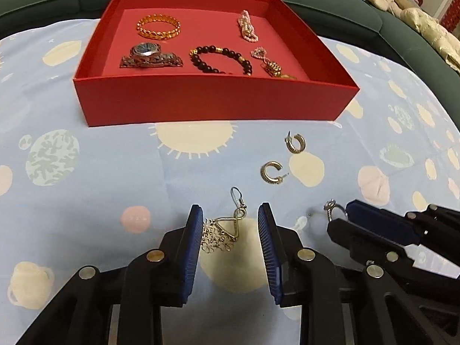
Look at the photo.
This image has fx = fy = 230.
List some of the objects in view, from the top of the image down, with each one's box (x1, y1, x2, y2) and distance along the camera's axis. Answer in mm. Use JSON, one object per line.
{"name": "gold bangle", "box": [136, 14, 180, 40], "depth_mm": 235}
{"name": "black bead bracelet", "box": [190, 45, 252, 76], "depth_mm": 222}
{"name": "gold hoop earring", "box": [260, 161, 289, 184], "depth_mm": 172}

